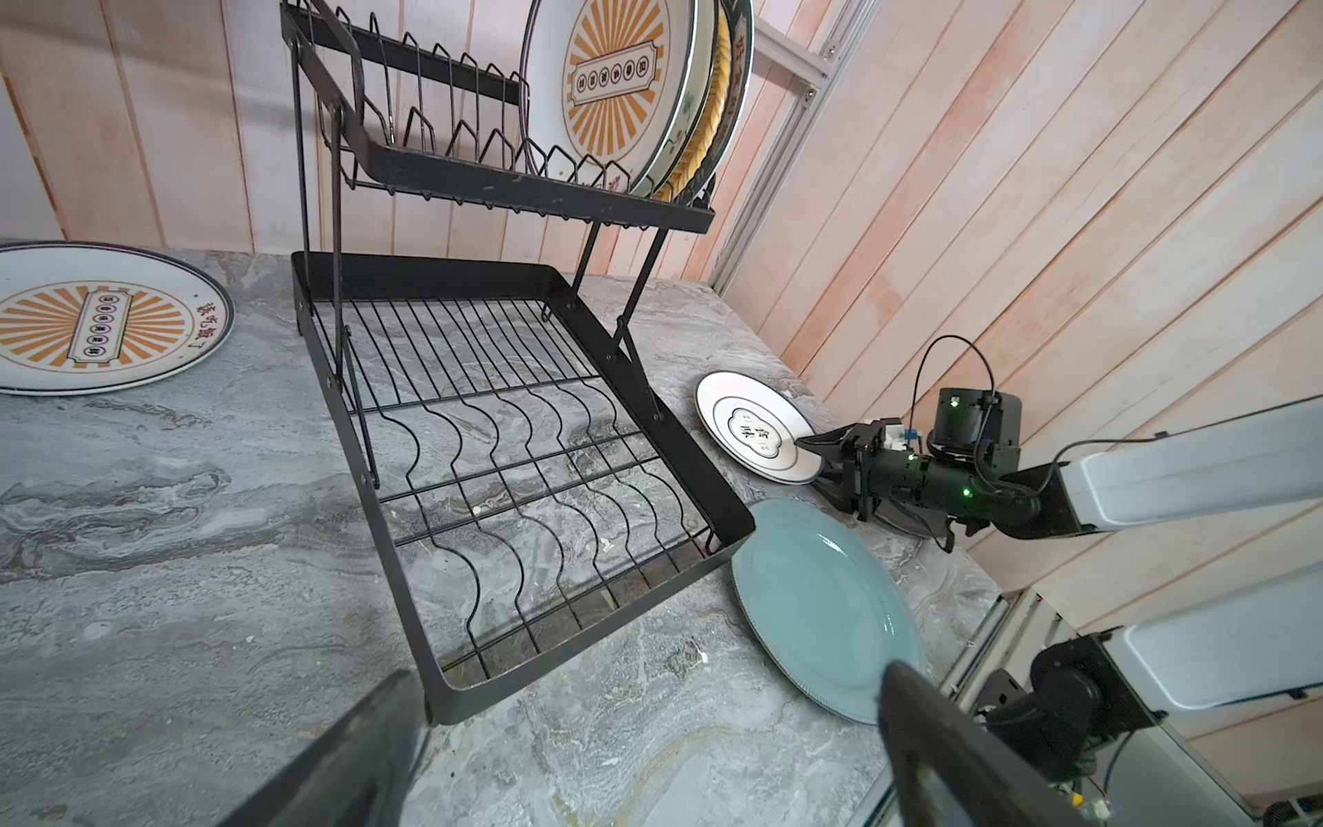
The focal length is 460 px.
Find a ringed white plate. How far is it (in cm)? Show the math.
Position in the image: (755, 423)
Endpoints: (700, 381), (817, 474)
Apparent size = √((817 - 700)² + (474 - 381)²) = 149 px
Real size ≈ 20.2 cm
Distance = focal length × real size / apparent size = 460 × 20.2 / 149 = 62.4 cm
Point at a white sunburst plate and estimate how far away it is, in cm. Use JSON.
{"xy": [617, 58], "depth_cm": 35.8}
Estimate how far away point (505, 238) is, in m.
0.69
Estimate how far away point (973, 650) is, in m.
0.53
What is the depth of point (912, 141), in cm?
71.7
